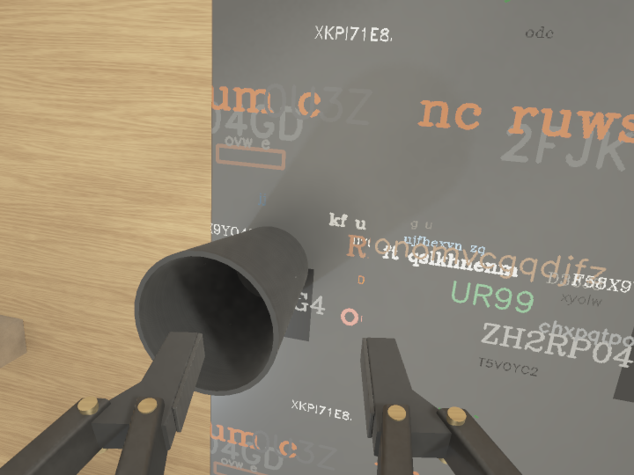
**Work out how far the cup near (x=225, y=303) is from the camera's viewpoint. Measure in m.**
0.335 m

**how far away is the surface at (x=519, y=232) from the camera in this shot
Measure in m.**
0.305 m

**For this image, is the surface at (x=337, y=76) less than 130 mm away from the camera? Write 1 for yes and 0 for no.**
0

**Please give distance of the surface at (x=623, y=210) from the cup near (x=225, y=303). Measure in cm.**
27.0 cm

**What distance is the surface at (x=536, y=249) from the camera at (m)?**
0.305 m

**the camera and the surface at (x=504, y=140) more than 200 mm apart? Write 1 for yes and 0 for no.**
1

